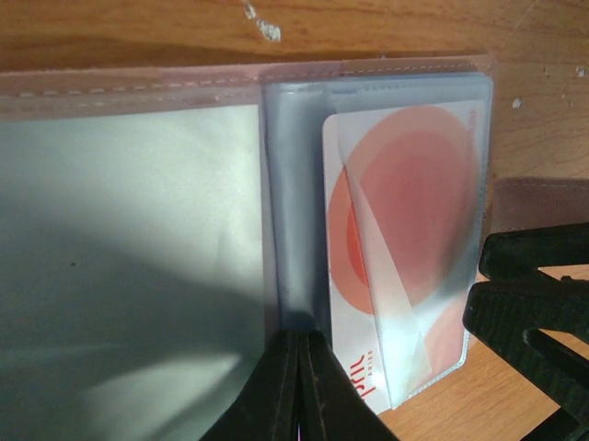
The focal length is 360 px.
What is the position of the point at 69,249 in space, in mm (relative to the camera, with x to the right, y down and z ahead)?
(-41, 5, 66)

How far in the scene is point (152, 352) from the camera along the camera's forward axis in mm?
79

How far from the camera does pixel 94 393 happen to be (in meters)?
0.075

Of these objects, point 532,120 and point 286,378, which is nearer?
point 286,378

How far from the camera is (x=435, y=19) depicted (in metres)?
0.096

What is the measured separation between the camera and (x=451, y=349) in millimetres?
117

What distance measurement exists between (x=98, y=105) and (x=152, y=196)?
19mm

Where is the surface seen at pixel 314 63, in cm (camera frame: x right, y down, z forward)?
(0.5, -3.6, 8.1)

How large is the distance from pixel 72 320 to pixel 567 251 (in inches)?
5.02

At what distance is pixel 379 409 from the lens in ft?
0.344

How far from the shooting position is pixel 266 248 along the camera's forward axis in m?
0.084

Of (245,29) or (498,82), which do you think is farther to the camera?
(498,82)

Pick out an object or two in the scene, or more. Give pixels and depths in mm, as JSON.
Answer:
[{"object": "red-and-white credit card", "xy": [405, 239], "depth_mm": 92}]

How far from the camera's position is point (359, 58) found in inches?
3.42

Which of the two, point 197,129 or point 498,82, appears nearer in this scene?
point 197,129

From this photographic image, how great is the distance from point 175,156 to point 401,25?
66 mm

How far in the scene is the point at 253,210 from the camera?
0.081 m
